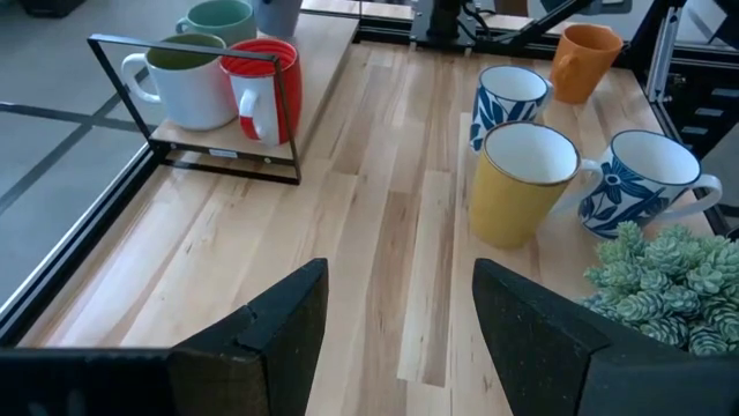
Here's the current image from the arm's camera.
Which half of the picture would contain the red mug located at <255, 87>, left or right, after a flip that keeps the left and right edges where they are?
Left
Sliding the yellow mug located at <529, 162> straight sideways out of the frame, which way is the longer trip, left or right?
Left
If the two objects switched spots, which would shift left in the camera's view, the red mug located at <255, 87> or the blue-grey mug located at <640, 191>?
The blue-grey mug
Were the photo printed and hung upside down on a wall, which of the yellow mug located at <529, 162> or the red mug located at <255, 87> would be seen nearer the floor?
The red mug
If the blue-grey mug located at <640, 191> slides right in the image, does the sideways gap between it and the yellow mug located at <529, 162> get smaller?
No
